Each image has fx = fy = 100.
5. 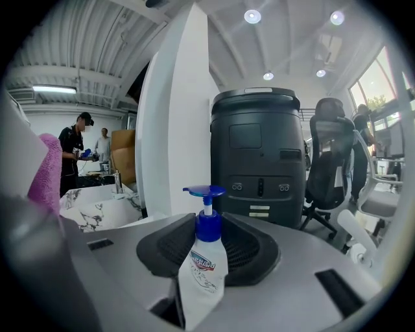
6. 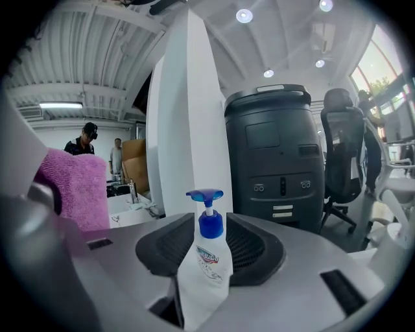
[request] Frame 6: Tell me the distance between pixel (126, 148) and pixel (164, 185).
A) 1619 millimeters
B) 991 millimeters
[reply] B
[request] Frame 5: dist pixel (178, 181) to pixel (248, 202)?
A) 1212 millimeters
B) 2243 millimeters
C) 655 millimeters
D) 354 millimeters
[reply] D
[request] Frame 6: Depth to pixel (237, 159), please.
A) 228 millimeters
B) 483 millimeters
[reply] B
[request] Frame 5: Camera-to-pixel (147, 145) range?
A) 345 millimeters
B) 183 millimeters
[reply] A
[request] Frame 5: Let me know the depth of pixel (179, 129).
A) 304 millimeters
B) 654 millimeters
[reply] A
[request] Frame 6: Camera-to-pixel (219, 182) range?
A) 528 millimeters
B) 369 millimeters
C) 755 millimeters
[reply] B
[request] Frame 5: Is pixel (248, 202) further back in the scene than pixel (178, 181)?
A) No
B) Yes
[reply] B
